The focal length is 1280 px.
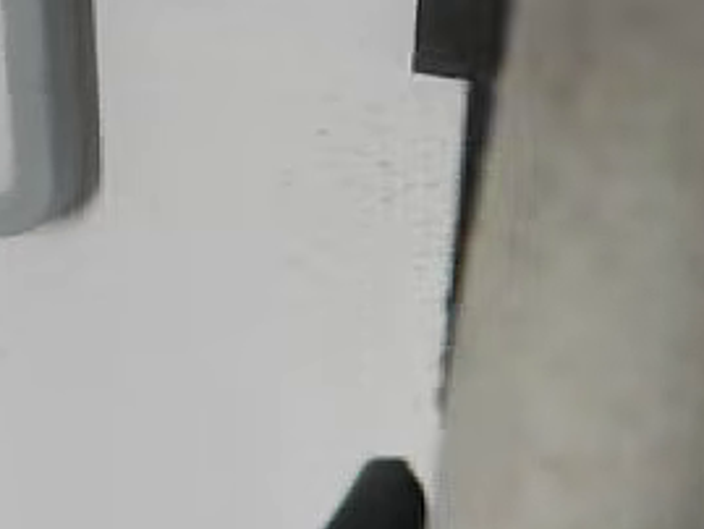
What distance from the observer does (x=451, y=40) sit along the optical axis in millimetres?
203

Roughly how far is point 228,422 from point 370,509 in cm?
14.3

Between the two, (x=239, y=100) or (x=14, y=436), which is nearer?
(x=239, y=100)

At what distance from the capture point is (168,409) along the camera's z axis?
0.249 meters

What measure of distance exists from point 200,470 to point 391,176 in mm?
74

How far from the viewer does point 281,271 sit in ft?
0.758

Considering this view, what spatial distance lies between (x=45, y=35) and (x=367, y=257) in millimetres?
63

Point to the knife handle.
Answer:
(592,239)

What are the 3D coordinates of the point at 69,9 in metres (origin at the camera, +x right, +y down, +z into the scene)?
(-0.044, -0.041, 0.217)

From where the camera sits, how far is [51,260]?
0.798ft

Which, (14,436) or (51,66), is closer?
(51,66)

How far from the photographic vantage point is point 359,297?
9.01 inches

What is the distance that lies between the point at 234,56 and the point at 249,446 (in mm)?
75

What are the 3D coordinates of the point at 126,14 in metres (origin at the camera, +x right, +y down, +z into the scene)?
(-0.036, -0.041, 0.220)

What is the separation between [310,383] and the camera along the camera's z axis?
23.9 centimetres

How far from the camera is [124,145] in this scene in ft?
0.753

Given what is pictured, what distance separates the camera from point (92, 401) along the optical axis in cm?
25.3
